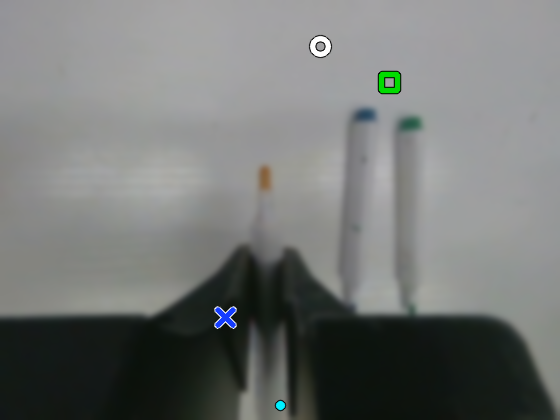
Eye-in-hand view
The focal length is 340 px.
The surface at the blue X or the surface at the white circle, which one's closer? The surface at the blue X.
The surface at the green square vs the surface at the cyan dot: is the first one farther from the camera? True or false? True.
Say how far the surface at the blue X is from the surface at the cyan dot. Approximately 78 millimetres.
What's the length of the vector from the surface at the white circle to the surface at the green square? Approximately 41 millimetres.
